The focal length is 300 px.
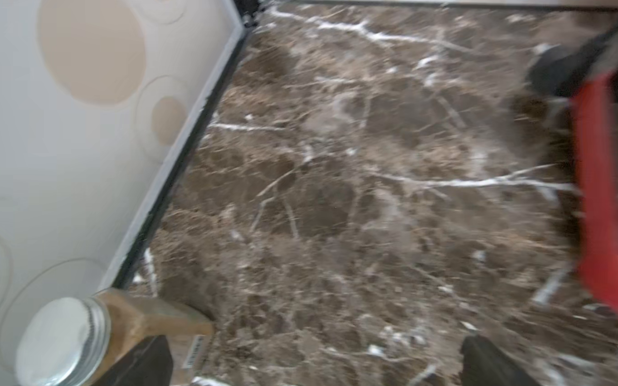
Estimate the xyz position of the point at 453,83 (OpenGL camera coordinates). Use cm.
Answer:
(14.9, 10.7, -30.8)

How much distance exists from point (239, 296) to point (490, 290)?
19.9 centimetres

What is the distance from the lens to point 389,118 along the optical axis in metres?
0.306

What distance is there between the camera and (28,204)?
26.7cm

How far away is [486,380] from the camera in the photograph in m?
0.082

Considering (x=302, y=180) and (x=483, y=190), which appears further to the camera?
(x=302, y=180)

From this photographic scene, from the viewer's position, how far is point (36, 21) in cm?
24.5

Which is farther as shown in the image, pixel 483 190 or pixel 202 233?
pixel 202 233

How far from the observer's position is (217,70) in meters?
0.453

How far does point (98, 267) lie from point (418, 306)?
330 mm

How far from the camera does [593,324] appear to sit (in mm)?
207

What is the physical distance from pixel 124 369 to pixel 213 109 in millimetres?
321

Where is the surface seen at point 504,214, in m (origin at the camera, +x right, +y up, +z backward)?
(0.160, -0.016, -0.247)

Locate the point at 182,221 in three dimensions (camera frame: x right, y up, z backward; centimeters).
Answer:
(-12.6, -2.6, -30.9)

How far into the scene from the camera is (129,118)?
1.117ft

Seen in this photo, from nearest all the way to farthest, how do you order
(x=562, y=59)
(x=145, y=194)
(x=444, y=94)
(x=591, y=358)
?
(x=591, y=358) < (x=562, y=59) < (x=444, y=94) < (x=145, y=194)

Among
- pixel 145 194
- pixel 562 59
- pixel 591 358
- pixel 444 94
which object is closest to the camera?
pixel 591 358

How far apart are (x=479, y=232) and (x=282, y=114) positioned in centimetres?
22.1

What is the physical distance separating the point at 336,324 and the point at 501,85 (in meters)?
0.264

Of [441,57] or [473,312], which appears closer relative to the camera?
[473,312]

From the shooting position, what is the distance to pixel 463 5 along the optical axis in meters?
0.359

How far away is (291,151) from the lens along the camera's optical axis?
0.315 meters

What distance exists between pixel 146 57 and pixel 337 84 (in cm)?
22.0
